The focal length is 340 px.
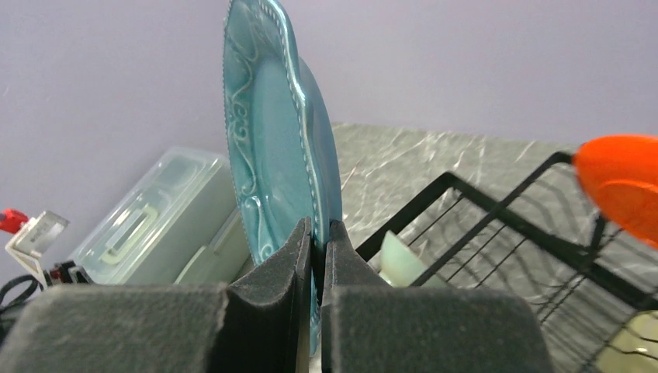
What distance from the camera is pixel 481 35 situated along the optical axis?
55.9cm

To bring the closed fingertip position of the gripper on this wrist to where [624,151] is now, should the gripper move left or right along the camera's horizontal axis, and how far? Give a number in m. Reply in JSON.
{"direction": "right", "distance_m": 0.215}

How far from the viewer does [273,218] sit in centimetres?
26.2

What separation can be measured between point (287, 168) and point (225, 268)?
51.0 centimetres

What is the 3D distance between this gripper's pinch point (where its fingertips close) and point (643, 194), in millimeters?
253

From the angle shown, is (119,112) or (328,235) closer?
(328,235)

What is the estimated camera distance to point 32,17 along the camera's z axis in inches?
20.85

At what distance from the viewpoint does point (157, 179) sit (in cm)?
66.7

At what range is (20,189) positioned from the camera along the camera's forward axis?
0.556 m

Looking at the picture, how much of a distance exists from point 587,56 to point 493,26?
5.65 inches

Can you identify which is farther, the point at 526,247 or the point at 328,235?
the point at 526,247

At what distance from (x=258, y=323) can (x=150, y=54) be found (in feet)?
2.574

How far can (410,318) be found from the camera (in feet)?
0.102

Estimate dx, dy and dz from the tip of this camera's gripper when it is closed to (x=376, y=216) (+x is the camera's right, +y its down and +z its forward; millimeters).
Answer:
(90, 45, 535)

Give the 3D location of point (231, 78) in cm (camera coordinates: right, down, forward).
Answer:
(-7.4, -7.5, 23.9)

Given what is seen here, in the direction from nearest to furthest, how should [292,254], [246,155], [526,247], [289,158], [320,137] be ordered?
1. [292,254]
2. [320,137]
3. [289,158]
4. [246,155]
5. [526,247]

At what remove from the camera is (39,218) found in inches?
12.70

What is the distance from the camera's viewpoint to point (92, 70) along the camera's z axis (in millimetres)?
606

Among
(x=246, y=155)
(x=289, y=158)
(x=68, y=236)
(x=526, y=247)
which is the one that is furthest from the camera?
(x=68, y=236)

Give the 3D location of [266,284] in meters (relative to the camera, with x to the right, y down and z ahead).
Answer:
(-0.016, 0.023, 0.078)

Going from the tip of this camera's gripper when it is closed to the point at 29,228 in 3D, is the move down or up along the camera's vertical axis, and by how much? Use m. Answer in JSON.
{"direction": "down", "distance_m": 0.023}

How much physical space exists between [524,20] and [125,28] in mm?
703

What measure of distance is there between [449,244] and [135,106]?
66.5cm

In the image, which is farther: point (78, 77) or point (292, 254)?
point (78, 77)

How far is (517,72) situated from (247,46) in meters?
0.531

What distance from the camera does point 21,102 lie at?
1.763ft

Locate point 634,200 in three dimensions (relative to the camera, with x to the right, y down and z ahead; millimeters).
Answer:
(233, 12, 259)
